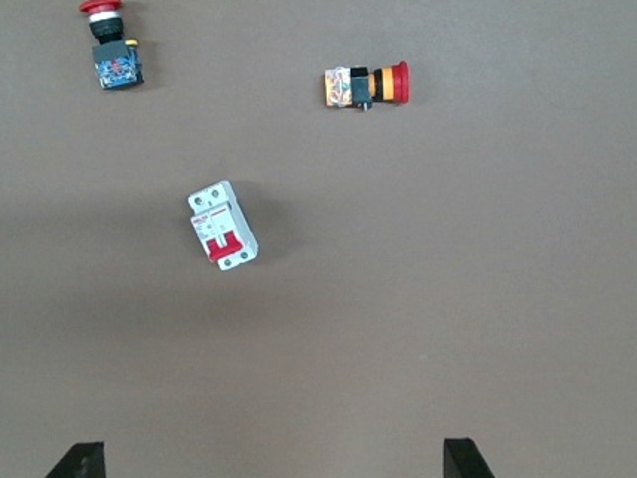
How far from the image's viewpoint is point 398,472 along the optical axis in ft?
2.089

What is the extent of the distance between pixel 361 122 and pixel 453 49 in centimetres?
10.9

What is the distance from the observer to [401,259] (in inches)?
23.08

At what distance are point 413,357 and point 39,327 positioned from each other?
39.8cm

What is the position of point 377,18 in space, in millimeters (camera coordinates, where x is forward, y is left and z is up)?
(538, -56, 207)

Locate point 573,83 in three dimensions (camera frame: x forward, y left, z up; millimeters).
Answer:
(549, -244, 149)

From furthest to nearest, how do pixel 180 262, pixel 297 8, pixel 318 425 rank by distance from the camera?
1. pixel 318 425
2. pixel 180 262
3. pixel 297 8

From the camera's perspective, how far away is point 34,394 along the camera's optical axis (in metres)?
0.619

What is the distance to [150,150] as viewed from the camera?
564 millimetres

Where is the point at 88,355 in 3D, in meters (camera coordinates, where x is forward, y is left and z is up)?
(0.609, 0.246, -0.124)

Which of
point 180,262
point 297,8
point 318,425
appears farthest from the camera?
point 318,425

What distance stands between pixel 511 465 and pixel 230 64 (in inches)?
20.46

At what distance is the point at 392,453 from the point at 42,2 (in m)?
0.581

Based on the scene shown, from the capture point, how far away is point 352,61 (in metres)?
0.546

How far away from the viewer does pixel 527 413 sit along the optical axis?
0.621 meters

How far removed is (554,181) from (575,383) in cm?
22.0

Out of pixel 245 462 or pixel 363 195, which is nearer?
pixel 363 195

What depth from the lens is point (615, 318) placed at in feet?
1.963

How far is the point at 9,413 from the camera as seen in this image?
623mm

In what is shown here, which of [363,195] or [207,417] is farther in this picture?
[207,417]

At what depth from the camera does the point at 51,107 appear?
555 mm

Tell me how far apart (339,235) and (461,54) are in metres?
0.209

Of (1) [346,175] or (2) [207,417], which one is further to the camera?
(2) [207,417]
